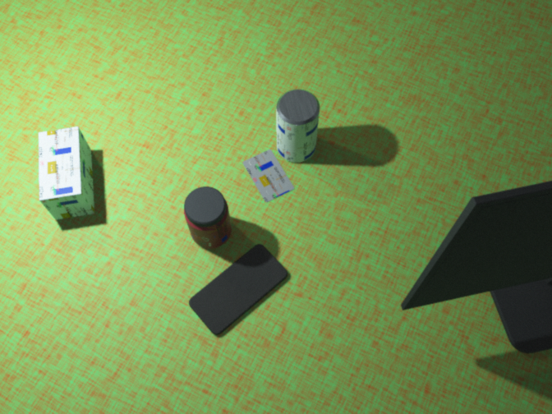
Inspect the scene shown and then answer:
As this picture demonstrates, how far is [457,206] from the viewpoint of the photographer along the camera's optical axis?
0.977 metres

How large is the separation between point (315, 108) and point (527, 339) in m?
0.457

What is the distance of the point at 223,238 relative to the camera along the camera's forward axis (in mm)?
926

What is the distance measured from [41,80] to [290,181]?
1.638 feet

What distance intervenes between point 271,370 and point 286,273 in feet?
0.475

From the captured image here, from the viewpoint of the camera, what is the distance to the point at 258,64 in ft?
3.610

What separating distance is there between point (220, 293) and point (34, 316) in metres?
0.285

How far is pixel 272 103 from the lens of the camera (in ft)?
3.492

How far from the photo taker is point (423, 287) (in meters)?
0.730

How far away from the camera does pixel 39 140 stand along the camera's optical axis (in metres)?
0.947

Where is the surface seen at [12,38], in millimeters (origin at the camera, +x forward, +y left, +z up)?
(1131, 500, 321)

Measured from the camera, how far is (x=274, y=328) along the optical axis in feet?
2.934

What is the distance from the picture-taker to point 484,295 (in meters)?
0.915

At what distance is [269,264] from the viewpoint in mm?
928

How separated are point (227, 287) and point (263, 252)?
78 mm

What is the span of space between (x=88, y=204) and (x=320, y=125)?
1.347ft

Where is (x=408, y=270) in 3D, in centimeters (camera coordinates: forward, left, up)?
(93.2, -20.4, -9.8)

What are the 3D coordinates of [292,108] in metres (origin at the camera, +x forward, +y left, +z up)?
(0.913, -0.024, 0.149)
